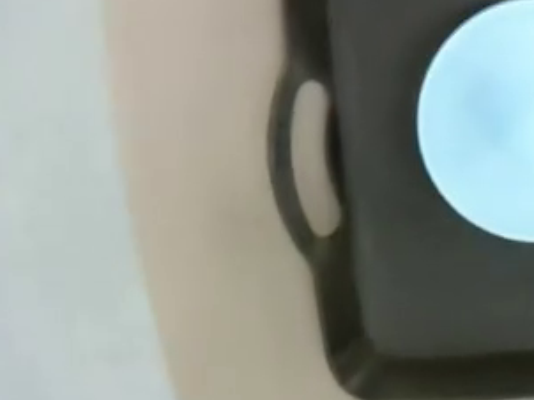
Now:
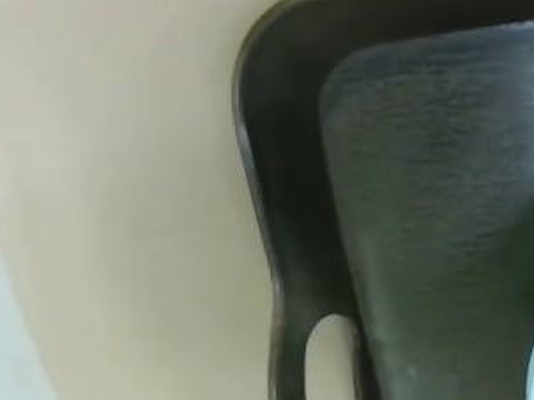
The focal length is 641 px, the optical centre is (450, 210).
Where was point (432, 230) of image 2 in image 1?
[383, 35]
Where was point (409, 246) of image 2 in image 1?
[368, 44]
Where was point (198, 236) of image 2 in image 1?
[244, 27]
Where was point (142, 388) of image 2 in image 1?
[187, 129]
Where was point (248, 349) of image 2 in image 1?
[261, 104]
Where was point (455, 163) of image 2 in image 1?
out of view
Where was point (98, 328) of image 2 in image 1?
[168, 84]
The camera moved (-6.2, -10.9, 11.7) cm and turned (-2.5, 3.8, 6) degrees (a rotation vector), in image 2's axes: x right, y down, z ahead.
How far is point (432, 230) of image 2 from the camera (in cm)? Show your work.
Match in image 1: (383, 35)
Lens distortion: small
Corrected for the turn = (383, 35) rotated by (2.5, -3.8, -6) degrees = (319, 13)
Disparity in y = 13 - 230 = -217 px
Pixels from centre = 13 - 210 = -197 px
Depth = (focal length * move down - pixels from centre * move ahead) / disparity = (641 * (-10.9) - (-197) * 11.7) / (-217) = (-6986.9 - (-2304.9)) / (-217) = -4682 / (-217) = 21.6 cm
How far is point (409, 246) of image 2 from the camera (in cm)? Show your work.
Match in image 1: (368, 44)
Lens distortion: small
Corrected for the turn = (368, 44) rotated by (2.5, -3.8, -6) degrees = (304, 24)
Disparity in y = 24 - 246 = -222 px
Pixels from centre = 24 - 210 = -186 px
Depth = (focal length * move down - pixels from centre * move ahead) / disparity = (641 * (-10.9) - (-186) * 11.7) / (-222) = (-6986.9 - (-2176.2)) / (-222) = -4810.7 / (-222) = 21.7 cm
